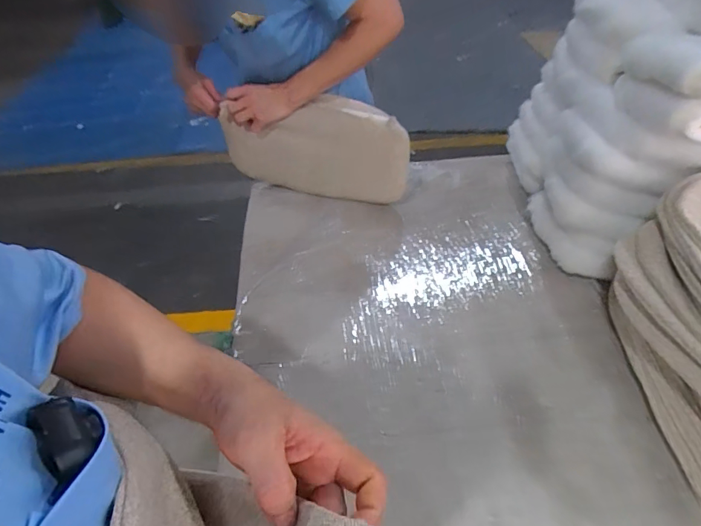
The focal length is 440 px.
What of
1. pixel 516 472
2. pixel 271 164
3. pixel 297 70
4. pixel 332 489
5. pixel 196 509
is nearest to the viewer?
pixel 332 489

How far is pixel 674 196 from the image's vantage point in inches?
24.80

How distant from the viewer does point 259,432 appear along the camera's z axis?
285 mm

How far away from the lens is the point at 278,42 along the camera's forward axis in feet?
2.855

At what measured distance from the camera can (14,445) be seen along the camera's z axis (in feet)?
0.773

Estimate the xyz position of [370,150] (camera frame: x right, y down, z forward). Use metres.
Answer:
(0.043, -0.240, 0.930)

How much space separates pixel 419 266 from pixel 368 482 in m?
0.636

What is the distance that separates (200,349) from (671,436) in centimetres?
64.6

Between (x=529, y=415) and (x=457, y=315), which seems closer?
(x=529, y=415)

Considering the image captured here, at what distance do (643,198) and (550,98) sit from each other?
310mm

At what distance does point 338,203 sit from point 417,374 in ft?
1.589

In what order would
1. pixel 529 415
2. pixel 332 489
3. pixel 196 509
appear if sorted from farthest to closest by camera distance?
pixel 529 415
pixel 196 509
pixel 332 489

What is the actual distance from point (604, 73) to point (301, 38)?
0.553m

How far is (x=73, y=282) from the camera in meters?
0.385

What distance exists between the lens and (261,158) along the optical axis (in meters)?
1.065

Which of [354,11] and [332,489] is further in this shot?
[354,11]

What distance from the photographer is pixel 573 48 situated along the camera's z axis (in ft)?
2.817

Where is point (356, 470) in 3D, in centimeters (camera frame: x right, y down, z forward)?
(0.4, 14.0, 29.4)

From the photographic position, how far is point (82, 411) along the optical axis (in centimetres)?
26.6

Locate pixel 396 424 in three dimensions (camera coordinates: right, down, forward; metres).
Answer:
(0.069, 0.243, 0.655)

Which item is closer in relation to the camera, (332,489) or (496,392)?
(332,489)

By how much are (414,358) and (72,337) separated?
524mm

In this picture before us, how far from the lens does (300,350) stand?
0.767m
